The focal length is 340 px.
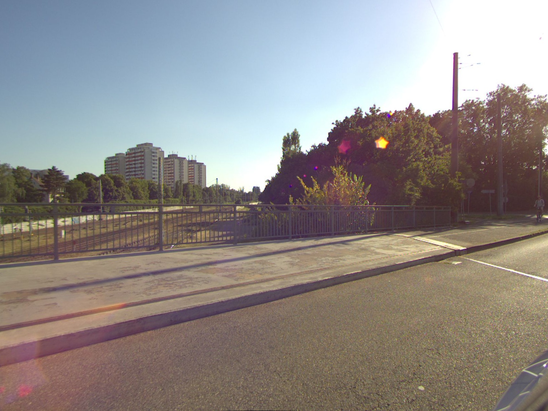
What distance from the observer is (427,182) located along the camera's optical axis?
21.8 meters

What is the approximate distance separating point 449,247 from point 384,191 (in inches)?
432

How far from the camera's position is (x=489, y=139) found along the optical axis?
48451mm

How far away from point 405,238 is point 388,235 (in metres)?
1.13

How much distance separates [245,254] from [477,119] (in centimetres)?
5533

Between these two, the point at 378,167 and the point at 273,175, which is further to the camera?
the point at 273,175

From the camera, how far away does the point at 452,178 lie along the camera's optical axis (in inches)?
888

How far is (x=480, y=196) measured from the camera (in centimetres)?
5134

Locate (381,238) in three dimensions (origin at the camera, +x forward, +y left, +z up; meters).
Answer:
(12.61, -3.91, -1.17)

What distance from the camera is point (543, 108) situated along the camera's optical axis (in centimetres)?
4908

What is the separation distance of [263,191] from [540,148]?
48.4m

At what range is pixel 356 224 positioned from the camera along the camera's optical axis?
15.8m

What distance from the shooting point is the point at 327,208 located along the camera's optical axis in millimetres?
14977

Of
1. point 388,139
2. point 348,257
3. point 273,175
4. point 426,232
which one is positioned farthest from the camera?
point 273,175

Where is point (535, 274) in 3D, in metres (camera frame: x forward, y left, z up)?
(7.58, -5.63, -1.42)

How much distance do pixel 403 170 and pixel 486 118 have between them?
1630 inches

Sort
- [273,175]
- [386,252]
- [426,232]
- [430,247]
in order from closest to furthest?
[386,252] → [430,247] → [426,232] → [273,175]

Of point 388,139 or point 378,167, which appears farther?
point 388,139

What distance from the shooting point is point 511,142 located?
48278 mm

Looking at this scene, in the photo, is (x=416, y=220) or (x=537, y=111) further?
(x=537, y=111)

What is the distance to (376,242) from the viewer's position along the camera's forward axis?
1139 cm

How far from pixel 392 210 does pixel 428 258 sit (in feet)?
25.8

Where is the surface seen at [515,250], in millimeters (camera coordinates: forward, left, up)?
(11306, -7784, -1400)
